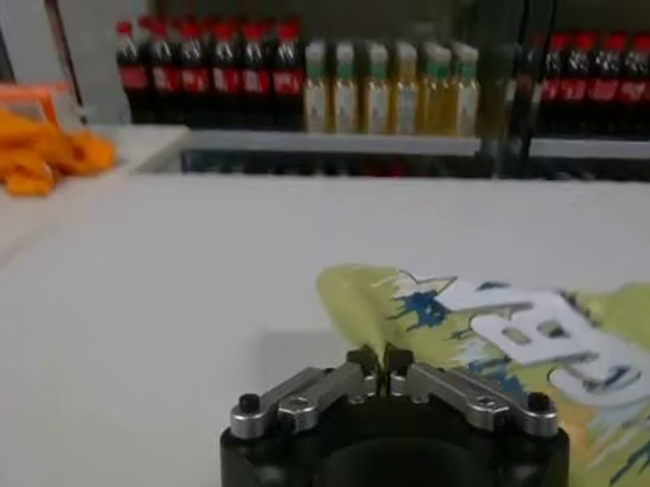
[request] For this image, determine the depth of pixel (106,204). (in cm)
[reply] 51.4
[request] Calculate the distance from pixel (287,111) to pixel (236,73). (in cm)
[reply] 14.4
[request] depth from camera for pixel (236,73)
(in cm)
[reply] 102.9
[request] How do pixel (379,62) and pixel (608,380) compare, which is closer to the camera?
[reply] pixel (608,380)
